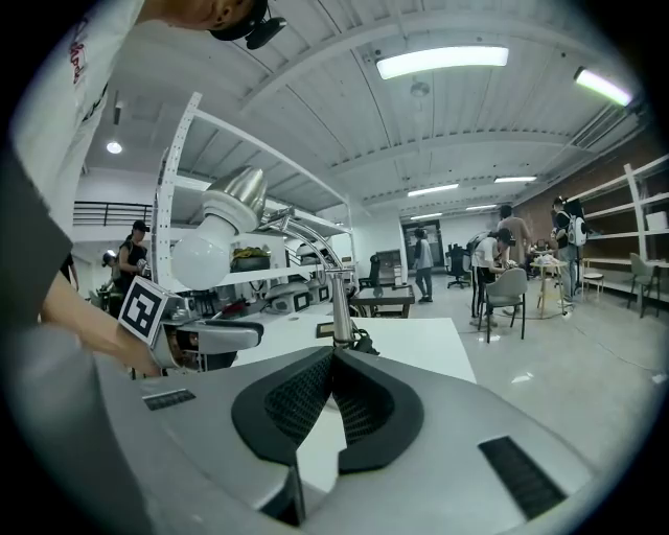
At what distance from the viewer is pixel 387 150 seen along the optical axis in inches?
89.02

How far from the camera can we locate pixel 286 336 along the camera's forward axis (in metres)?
0.573

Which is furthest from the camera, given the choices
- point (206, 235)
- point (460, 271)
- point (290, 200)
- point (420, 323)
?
point (460, 271)

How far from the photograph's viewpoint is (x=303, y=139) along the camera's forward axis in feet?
6.305

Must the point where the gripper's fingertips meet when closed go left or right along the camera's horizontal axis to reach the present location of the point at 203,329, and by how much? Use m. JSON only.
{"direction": "left", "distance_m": 0.164}

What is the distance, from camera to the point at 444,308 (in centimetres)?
248.0

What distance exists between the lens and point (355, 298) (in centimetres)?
157.3

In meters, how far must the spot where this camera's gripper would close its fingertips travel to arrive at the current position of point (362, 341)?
0.192

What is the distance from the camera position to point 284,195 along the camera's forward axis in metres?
1.638

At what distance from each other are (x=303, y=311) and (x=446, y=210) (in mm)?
5346

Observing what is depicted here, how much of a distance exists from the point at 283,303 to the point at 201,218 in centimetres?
88.7

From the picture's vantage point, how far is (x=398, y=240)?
4728mm

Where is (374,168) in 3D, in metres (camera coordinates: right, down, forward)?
(0.829, -2.034, 2.902)

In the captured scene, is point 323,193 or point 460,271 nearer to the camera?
point 323,193

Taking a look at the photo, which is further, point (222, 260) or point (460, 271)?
point (460, 271)

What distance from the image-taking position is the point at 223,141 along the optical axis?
69.7 cm

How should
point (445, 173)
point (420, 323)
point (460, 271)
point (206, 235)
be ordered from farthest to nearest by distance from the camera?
1. point (460, 271)
2. point (445, 173)
3. point (420, 323)
4. point (206, 235)

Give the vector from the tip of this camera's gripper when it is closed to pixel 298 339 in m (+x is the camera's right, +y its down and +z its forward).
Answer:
(-0.129, 0.218, 0.444)

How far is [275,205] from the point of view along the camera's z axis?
939mm

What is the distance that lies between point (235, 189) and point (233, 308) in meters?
1.754

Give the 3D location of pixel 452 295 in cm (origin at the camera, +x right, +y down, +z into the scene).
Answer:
(274.3, 66.6, 315.3)

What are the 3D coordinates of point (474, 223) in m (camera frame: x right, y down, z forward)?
(4.499, -1.413, 4.007)

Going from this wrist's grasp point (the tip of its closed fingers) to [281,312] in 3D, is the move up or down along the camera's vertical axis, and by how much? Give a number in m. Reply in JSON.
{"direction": "down", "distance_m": 0.335}

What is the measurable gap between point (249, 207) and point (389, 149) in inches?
120.21

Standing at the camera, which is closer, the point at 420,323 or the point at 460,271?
the point at 420,323

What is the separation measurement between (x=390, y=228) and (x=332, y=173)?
9.141 ft

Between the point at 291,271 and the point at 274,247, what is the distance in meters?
3.715
